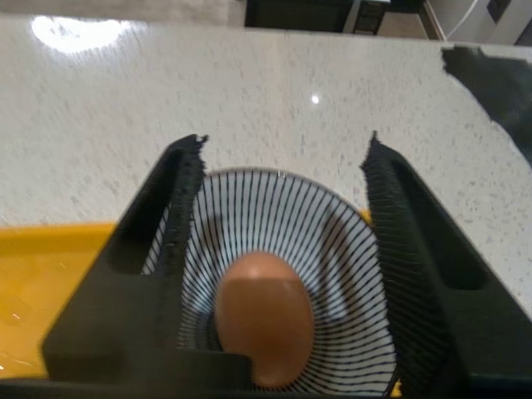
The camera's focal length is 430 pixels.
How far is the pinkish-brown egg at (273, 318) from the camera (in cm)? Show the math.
Real size ≈ 3.7 cm
Endpoints: (217, 330), (312, 310)
Apparent size = √((312 − 217)² + (330 − 310)²) = 97 px
Distance from the camera = focal length × real size ÷ apparent size = 430 × 3.7 ÷ 97 = 16.4 cm
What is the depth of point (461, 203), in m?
0.26
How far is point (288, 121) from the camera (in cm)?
28.9
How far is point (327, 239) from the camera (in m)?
0.18
